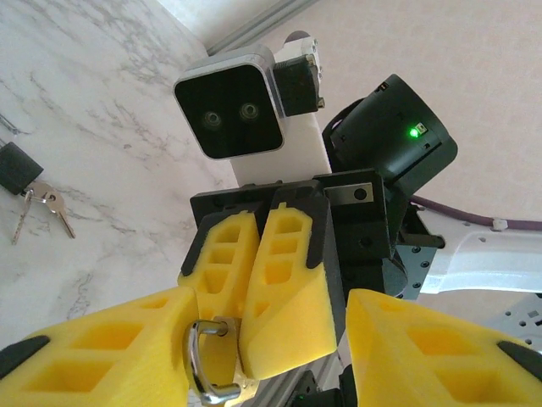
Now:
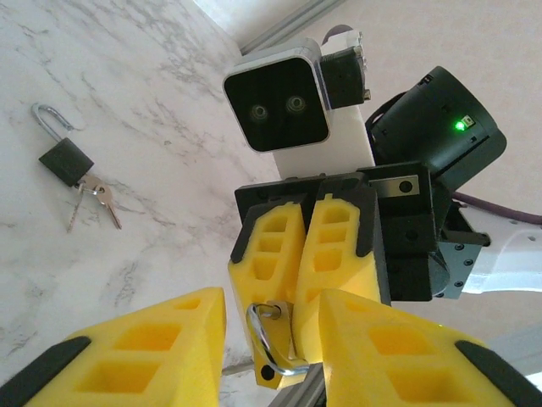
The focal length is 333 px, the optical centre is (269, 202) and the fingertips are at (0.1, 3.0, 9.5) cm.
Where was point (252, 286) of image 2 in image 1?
[201, 300]
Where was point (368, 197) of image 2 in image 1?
[321, 207]
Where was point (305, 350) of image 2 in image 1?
[253, 367]
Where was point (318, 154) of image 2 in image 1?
[274, 161]
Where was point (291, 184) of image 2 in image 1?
[247, 192]
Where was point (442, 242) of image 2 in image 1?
[400, 245]
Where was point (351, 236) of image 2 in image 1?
[302, 246]
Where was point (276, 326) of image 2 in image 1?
[222, 342]
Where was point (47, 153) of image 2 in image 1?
out of view
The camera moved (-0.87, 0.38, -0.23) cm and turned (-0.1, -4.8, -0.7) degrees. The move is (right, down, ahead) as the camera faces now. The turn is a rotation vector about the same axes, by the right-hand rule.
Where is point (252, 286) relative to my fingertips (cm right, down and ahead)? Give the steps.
Same point in image 1: (201, 300)
Lens distortion: small
Corrected for the turn = (201, 300) rotated by (0.1, 4.8, 0.7) degrees = (228, 297)
Parallax in x = 228 - 252 = -24 px
Pixels from centre = 228 - 269 = -41 px
Depth = (focal length · move right - pixels from centre · move ahead) / parallax = (333 · (-0.87) - (-41) · (-0.23)) / (-24) = (-289.71 - 9.43) / (-24) = -299.14 / (-24) = 12.5 cm
Right of the camera = (x - centre x) · depth / focal length = (252 - 269) · 12.5 / 333 = -0.6 cm
Down from the camera = (y - centre y) · depth / focal length = (286 - 202) · 12.5 / 333 = 3.2 cm
Offset = (right, down, depth) - fingertips = (-0.6, 3.2, 12.5) - (0.1, 3.0, 9.5) = (-0.7, 0.2, 3.0) cm
Is that point where the fingertips would close? no
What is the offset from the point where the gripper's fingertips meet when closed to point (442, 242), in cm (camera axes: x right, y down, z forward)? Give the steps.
Same point in image 1: (400, 245)
Lens distortion: small
Corrected for the turn = (400, 245) rotated by (0.1, 4.8, 0.7) degrees = (433, 248)
Parallax in x = 433 - 442 = -9 px, too small to triangulate
Estimated depth ≈ 23.6 cm
Right of the camera ≈ 12.4 cm
Down from the camera ≈ 2.9 cm
Offset = (right, down, depth) - fingertips = (12.4, 2.9, 23.6) - (0.1, 3.0, 9.5) = (12.3, -0.1, 14.1) cm
Is that point where the fingertips would close? no
